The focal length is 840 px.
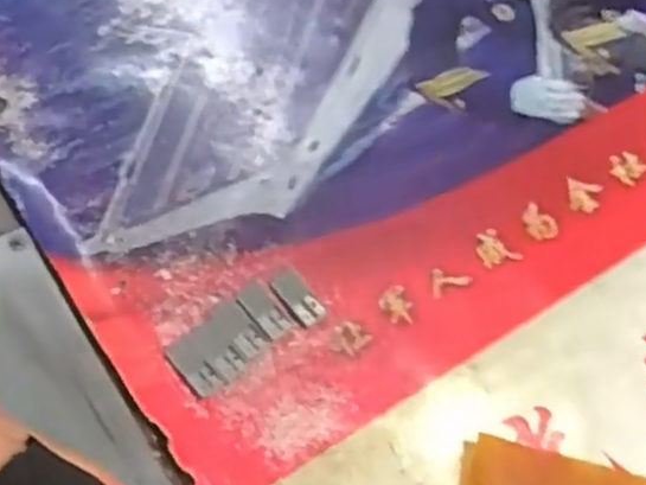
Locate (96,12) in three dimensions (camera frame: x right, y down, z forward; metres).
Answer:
(-0.119, -0.119, 0.442)

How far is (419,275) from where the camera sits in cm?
40.1

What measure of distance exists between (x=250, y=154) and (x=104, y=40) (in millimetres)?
100

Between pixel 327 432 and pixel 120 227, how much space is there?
137mm

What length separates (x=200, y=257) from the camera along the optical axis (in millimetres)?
391

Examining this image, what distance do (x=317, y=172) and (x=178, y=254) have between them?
0.261ft

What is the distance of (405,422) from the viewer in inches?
14.62

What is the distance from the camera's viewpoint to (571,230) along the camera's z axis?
16.57 inches

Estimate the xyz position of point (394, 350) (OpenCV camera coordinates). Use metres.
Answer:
(0.032, 0.050, 0.385)

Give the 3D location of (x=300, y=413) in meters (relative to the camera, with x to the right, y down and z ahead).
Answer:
(-0.010, 0.077, 0.368)

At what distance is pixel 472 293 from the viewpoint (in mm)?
401

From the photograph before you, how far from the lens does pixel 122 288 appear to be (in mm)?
381

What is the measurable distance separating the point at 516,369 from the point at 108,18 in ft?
0.885

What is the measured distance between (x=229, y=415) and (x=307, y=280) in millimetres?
73

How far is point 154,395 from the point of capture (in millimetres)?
363

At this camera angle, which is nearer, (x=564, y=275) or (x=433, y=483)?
(x=433, y=483)

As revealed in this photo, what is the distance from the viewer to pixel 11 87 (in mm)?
418

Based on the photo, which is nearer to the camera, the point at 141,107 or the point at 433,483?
the point at 433,483

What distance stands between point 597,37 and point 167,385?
0.940 ft

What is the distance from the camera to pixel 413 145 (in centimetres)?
42.8

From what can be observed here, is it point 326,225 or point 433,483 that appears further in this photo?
point 326,225
